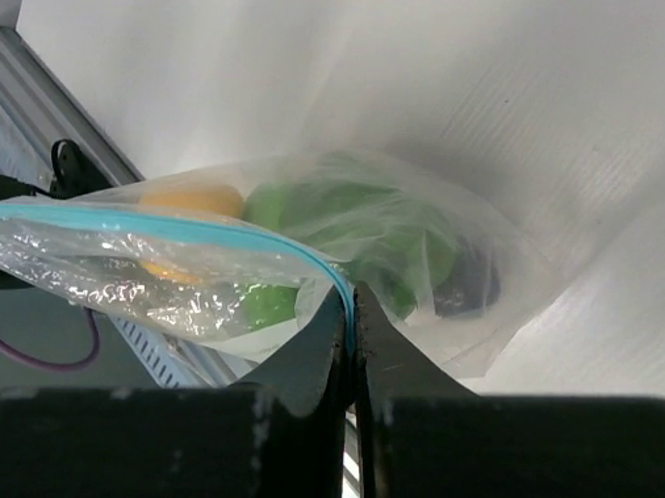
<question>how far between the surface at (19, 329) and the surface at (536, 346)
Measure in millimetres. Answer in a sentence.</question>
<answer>A straight line from the surface at (19, 329) to the surface at (536, 346) would be 634 mm long.</answer>
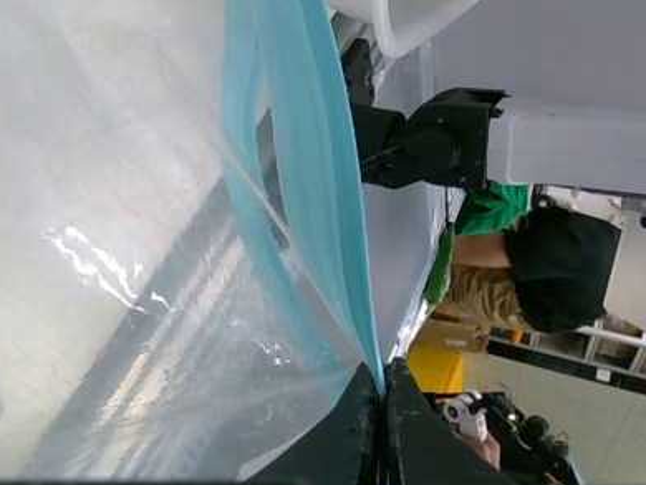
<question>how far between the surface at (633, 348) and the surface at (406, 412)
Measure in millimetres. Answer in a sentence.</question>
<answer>A straight line from the surface at (633, 348) to the surface at (406, 412) would be 4360 mm long.</answer>
